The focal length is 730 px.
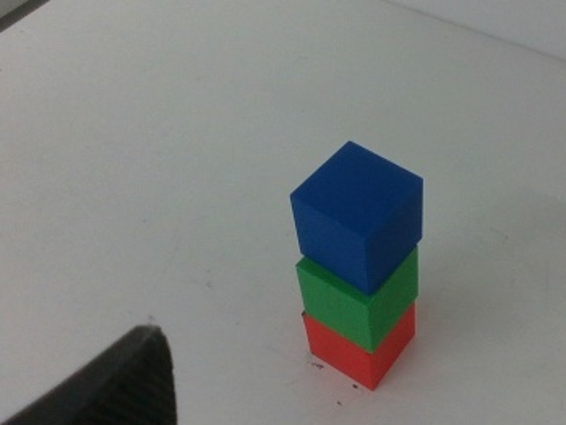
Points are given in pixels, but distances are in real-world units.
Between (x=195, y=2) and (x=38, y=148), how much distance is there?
224 millimetres

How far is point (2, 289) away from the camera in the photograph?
0.554m

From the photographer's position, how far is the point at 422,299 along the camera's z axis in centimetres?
50.1

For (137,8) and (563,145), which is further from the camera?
(137,8)

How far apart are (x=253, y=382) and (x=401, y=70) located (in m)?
0.316

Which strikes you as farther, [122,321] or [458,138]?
[458,138]

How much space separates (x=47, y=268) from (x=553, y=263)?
36.6 cm

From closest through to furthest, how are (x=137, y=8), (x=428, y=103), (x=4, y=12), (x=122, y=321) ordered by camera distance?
(x=122, y=321) → (x=428, y=103) → (x=137, y=8) → (x=4, y=12)

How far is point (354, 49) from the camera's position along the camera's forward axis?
67.5 centimetres

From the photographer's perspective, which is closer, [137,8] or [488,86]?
[488,86]

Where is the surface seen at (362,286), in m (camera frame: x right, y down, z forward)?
(0.042, 0.039, 0.385)

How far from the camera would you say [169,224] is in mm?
571

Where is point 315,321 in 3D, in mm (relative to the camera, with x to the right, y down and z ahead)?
(20, 66, 445)

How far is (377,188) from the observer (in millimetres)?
367

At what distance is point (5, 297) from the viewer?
0.549 metres

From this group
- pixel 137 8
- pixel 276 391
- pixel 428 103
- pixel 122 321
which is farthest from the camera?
pixel 137 8

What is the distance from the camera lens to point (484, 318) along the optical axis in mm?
485

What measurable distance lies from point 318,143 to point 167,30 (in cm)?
22.0

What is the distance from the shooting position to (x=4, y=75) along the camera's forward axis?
0.707 m

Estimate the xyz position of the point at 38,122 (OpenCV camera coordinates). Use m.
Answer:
(-0.211, -0.079, 0.661)

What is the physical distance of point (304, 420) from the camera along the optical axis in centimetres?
45.9

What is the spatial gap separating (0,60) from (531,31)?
494 mm

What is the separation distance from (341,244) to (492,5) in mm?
374
